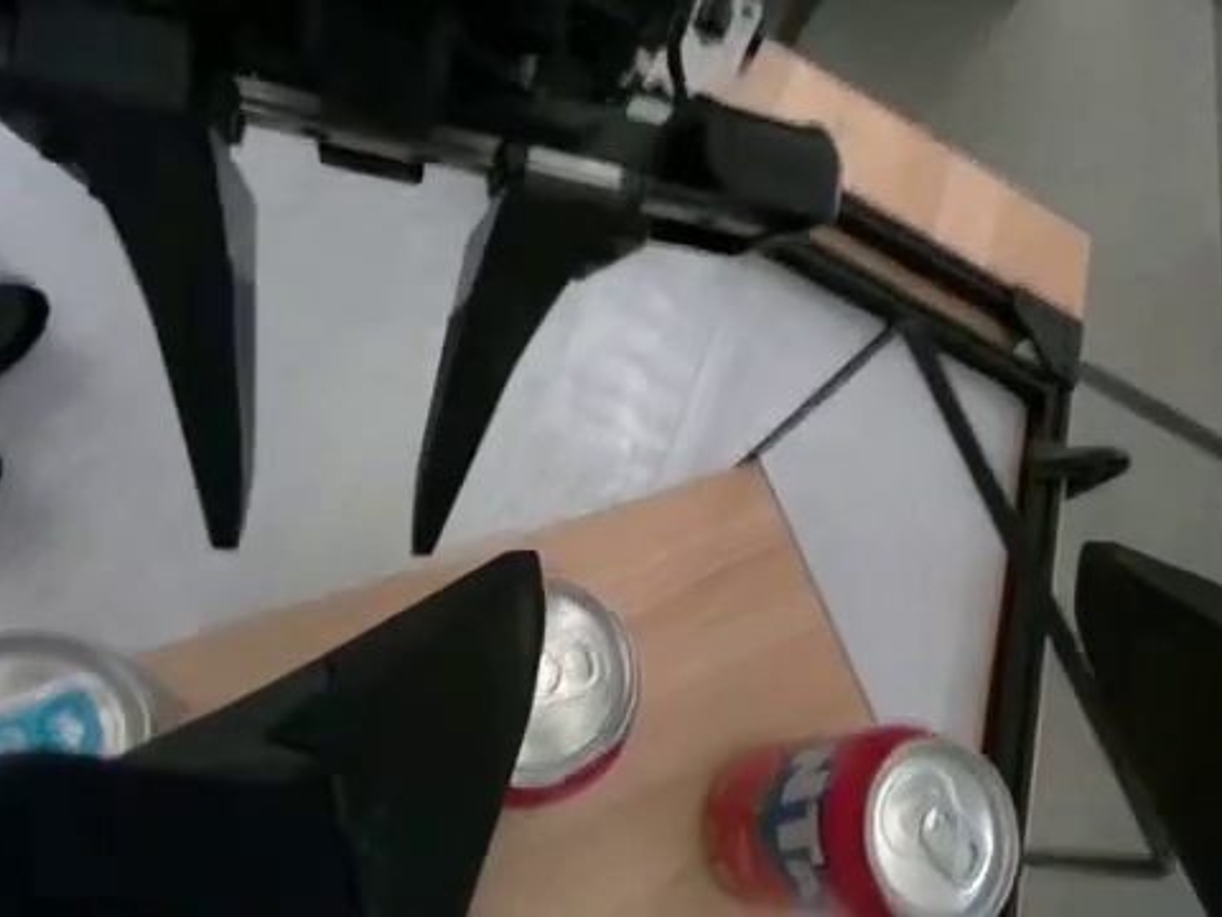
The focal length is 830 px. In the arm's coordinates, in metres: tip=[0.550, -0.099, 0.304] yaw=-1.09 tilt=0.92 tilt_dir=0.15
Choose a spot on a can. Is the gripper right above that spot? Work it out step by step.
Can: pixel (861, 824)
Going straight down, the gripper lands at: (473, 804)
Gap right in the picture ≈ 0.094 m
Gap up in the picture ≈ -0.015 m
Picture right, in the arm's axes = (cos(yaw), sin(yaw)) = (cos(-1.09), sin(-1.09)) = (0.462, -0.887)
Picture up, in the arm's axes = (-sin(yaw), cos(yaw)) = (0.887, 0.462)
Move = gap right × picture right + gap up × picture up = 0.094 × (0.462, -0.887) + (-0.015) × (0.887, 0.462) = (0.030, -0.090) m
Goal = tip + move = (0.550, -0.099) + (0.030, -0.090) = (0.580, -0.189) m
Length of the move = √(0.030² + (-0.090)²) = 0.095 m
Lined up (within 0.02 m)? 0.095 ≥ 0.02, so no
